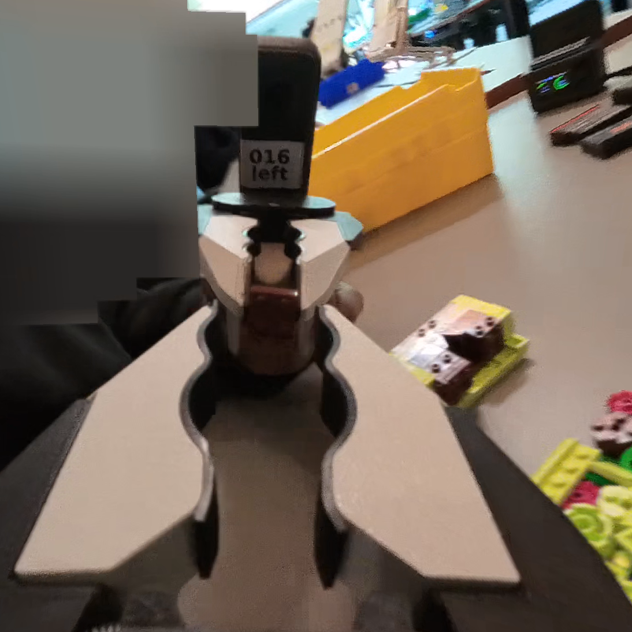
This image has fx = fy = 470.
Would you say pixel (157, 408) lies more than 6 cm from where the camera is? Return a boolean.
true
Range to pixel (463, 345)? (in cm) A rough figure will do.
Approximately 26 cm.
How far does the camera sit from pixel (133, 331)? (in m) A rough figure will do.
About 0.37 m from the camera.
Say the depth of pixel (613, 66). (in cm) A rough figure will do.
About 65 cm.
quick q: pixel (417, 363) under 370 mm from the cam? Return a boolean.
true
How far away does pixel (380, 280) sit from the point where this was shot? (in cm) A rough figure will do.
42 cm, roughly.
